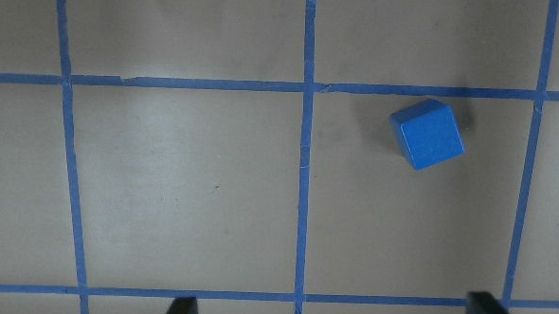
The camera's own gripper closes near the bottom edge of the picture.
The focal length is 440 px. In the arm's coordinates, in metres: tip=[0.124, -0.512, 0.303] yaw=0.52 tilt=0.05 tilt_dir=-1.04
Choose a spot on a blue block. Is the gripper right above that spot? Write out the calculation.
Blue block: pixel (425, 130)
Going straight down, the gripper lands at: (308, 152)
Gap right in the image ≈ 0.109 m
Gap up in the image ≈ 0.027 m
Image right, in the arm's axes = (cos(yaw), sin(yaw)) = (cos(0.52), sin(0.52)) = (0.868, 0.497)
Image up, in the arm's axes = (-sin(yaw), cos(yaw)) = (-0.497, 0.868)
Move = gap right × image right + gap up × image up = 0.109 × (0.868, 0.497) + 0.027 × (-0.497, 0.868) = (0.081, 0.078) m
New position = tip + move = (0.124, -0.512) + (0.081, 0.078) = (0.205, -0.434) m
Distance to move = √(0.081² + 0.078²) = 0.112 m
Lined up (within 0.02 m)? 0.112 ≥ 0.02, so no
